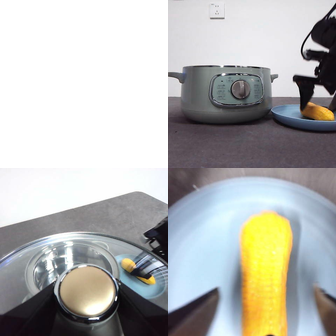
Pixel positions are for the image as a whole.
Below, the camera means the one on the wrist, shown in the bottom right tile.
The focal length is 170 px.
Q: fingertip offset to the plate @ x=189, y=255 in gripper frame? left: 2.9 in, up: 0.7 in, forward: 1.4 in
